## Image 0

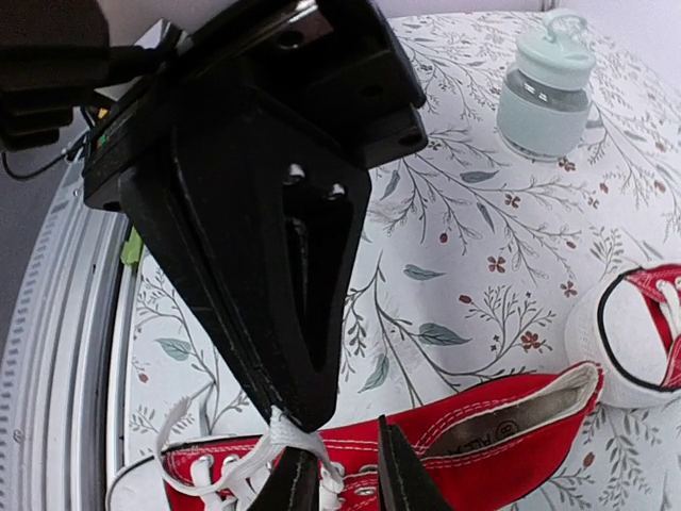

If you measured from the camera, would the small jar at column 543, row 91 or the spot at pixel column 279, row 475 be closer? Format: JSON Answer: {"estimate": "spot at pixel column 279, row 475"}
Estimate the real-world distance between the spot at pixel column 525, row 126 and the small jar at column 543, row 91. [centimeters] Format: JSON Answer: {"estimate_cm": 3.5}
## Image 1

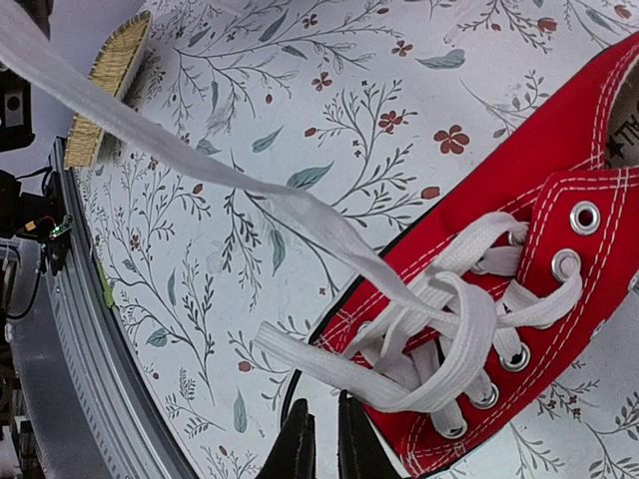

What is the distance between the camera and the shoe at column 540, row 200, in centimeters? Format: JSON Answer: {"estimate_cm": 8.5}
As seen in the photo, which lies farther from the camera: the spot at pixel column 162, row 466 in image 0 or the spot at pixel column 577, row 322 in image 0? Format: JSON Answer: {"estimate": "spot at pixel column 577, row 322 in image 0"}
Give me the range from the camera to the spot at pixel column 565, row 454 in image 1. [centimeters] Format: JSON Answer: {"estimate_cm": 10.3}
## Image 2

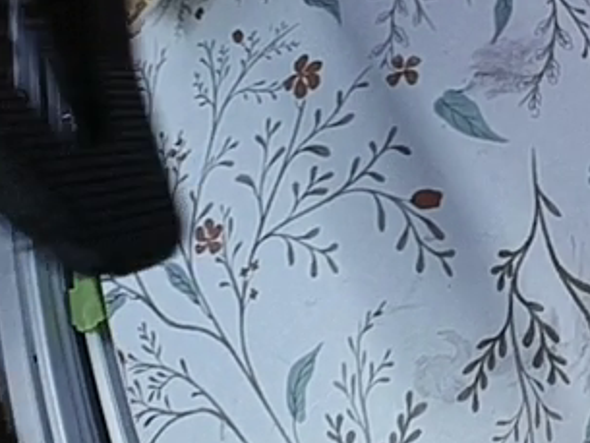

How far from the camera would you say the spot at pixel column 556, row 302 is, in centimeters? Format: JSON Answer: {"estimate_cm": 18.8}
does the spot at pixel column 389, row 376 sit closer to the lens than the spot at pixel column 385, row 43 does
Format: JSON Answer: {"estimate": true}
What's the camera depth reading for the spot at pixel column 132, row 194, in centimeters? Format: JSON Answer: {"estimate_cm": 7.2}
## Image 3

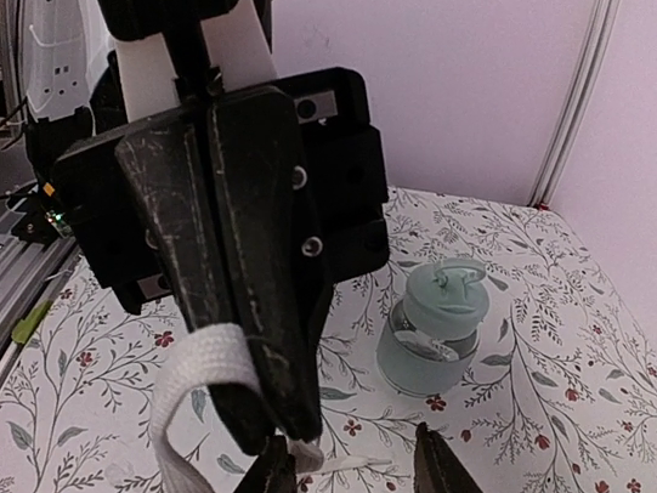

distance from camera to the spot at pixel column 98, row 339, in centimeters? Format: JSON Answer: {"estimate_cm": 33.7}
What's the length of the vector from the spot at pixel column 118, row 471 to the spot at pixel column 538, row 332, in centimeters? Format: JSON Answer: {"estimate_cm": 43.0}
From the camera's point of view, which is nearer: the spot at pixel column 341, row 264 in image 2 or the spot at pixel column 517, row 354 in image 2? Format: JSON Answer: {"estimate": "spot at pixel column 517, row 354 in image 2"}
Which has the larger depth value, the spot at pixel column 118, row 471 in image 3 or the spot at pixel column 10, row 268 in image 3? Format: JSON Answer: {"estimate": "spot at pixel column 10, row 268 in image 3"}
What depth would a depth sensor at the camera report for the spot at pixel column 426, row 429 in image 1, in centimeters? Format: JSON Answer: {"estimate_cm": 9.9}
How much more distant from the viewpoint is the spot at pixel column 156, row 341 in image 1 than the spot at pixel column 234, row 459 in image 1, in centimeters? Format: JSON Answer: {"estimate_cm": 5.3}
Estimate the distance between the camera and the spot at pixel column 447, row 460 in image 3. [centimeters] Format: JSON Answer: {"estimate_cm": 7.5}
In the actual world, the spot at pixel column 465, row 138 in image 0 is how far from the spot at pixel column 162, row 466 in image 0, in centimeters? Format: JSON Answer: {"estimate_cm": 33.2}
